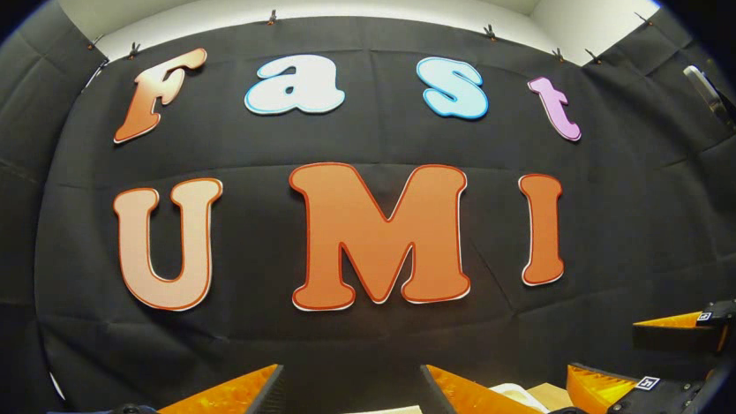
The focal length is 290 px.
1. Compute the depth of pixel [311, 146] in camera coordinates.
approximately 0.574 meters
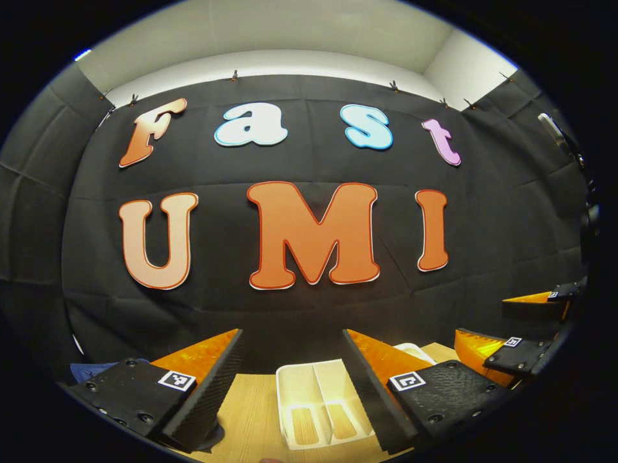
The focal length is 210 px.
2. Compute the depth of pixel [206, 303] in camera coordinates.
approximately 0.496 meters
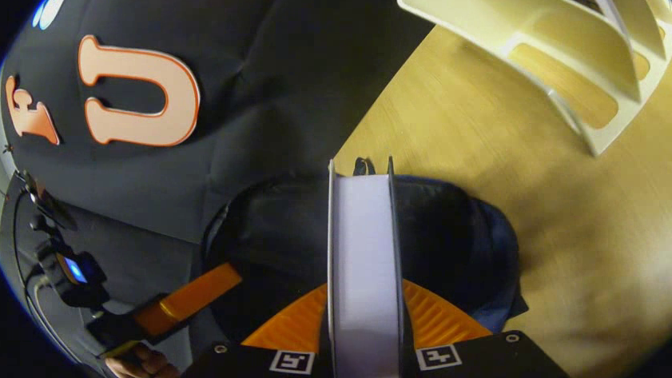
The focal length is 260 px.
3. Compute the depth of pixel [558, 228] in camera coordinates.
approximately 0.194 meters
